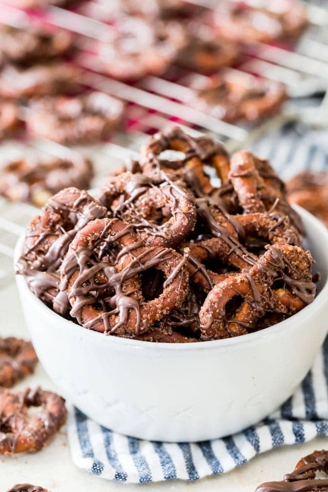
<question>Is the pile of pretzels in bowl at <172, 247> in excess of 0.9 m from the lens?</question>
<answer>Nope</answer>
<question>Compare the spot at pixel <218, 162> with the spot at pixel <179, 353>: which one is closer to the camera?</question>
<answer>The spot at pixel <179, 353></answer>
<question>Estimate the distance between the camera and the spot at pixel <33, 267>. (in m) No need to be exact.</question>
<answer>About 0.46 m</answer>
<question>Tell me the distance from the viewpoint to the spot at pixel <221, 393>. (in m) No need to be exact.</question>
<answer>About 0.45 m</answer>
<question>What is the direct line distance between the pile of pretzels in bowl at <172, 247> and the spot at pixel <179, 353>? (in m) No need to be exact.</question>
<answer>About 0.05 m</answer>
